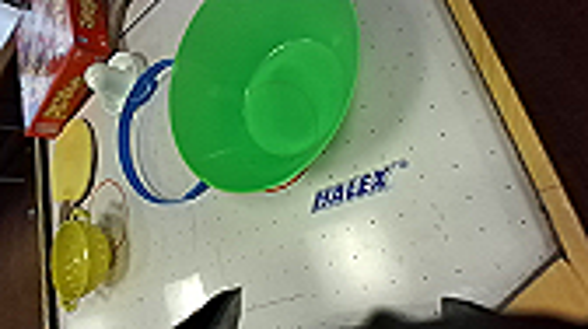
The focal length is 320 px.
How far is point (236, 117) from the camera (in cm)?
36.3
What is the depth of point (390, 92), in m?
0.277
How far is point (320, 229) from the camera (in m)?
0.305
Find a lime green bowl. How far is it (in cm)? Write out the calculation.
Location: (264, 71)
Edge pixels: (169, 96), (348, 96)
Span in the image = 348 - 169 = 179 px
True span ≈ 18.6 cm
Depth = focal length × true span / span in the image = 320 × 18.6 / 179 = 33.3 cm
